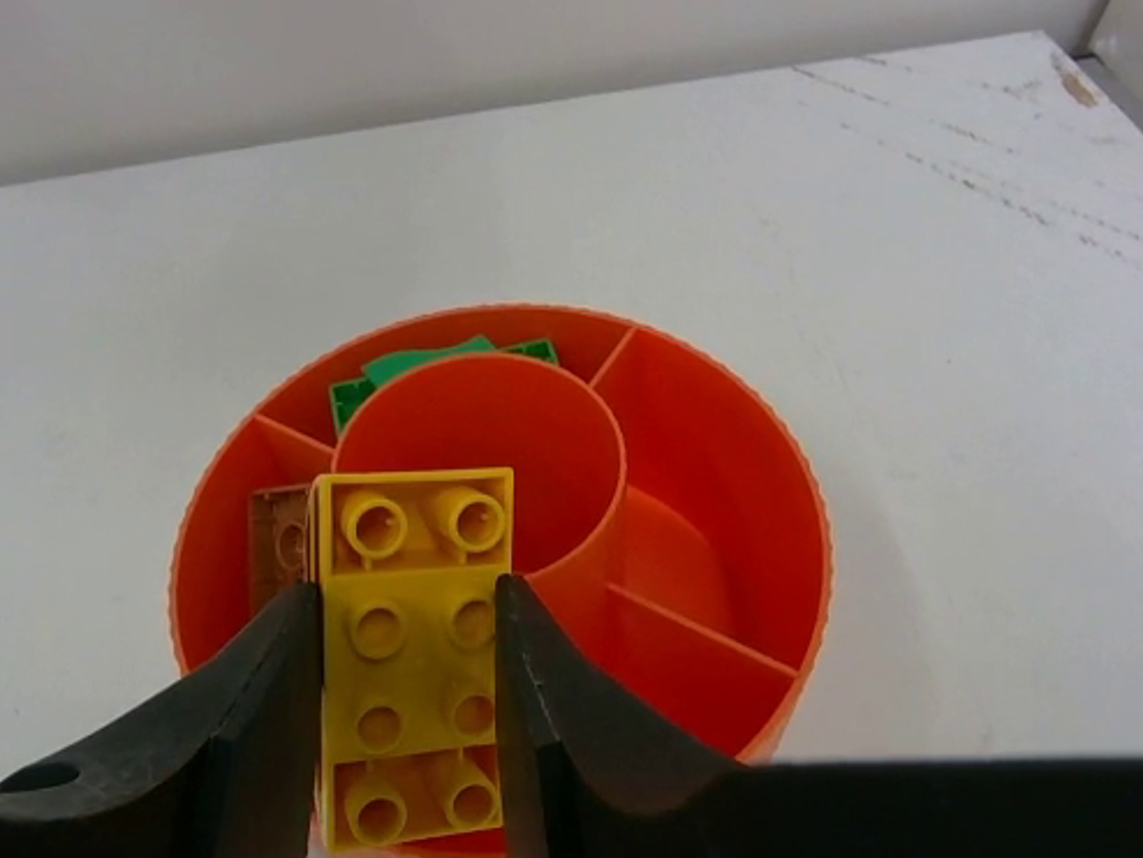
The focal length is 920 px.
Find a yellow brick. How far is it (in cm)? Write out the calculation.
Location: (410, 546)
Opposite edges: (409, 472), (422, 837)
Span in the image = sqrt((422 - 409)**2 + (837 - 472)**2) = 365 px
True span ~ 6.0 cm
Depth = focal length * true span / span in the image = 920 * 6.0 / 365 = 15.1 cm
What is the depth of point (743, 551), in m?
0.244
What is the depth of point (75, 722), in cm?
29.7
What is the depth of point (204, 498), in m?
0.228
